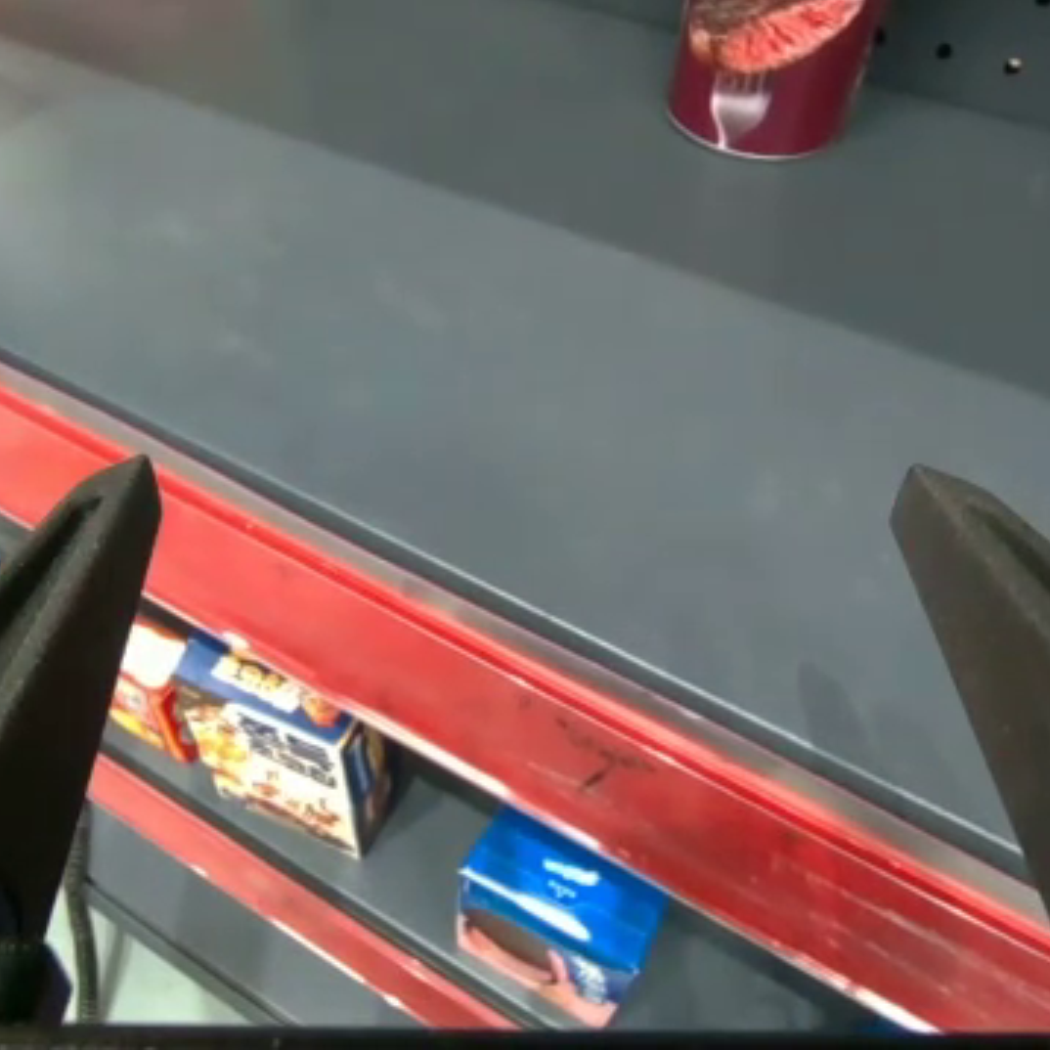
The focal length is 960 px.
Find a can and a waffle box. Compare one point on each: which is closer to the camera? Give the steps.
Can: at (772, 48), depth ≈ 34.3 cm
Waffle box: at (297, 761), depth ≈ 56.2 cm
Depths: 34.3 < 56.2
Closer to the camera: can
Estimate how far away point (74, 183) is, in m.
0.356
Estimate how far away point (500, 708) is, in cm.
26.9
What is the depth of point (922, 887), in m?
0.226
